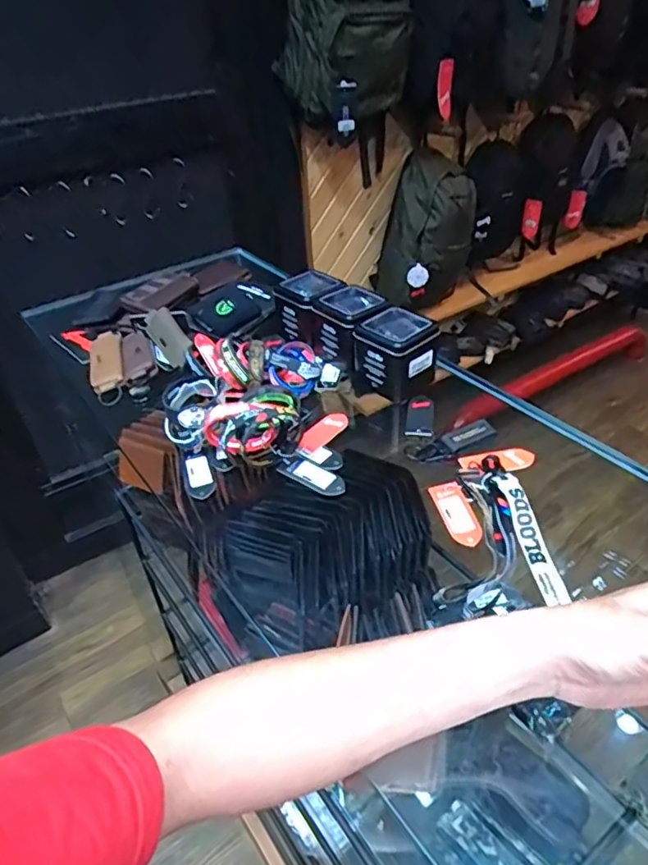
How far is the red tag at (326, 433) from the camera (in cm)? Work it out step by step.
Edge pixels: (301, 450), (345, 414)
Actual span ≈ 6.3 cm
Span in the image = √((345 − 301)² + (450 − 414)²) = 57 px
Focal length ≈ 590 px
Depth = focal length × actual span ÷ span in the image = 590 × 6.3 ÷ 57 = 65.2 cm
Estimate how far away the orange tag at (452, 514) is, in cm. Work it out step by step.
Edge pixels: (442, 483), (474, 548)
Actual span ≈ 6.7 cm
Span in the image = √((474 − 442)² + (548 − 483)²) = 72 px
Depth = focal length × actual span ÷ span in the image = 590 × 6.7 ÷ 72 = 54.9 cm
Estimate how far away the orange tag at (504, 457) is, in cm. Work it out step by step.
Edge pixels: (460, 468), (535, 456)
Actual span ≈ 7.8 cm
Span in the image = √((535 − 460)² + (468 − 456)²) = 76 px
Depth = focal length × actual span ÷ span in the image = 590 × 7.8 ÷ 76 = 60.6 cm
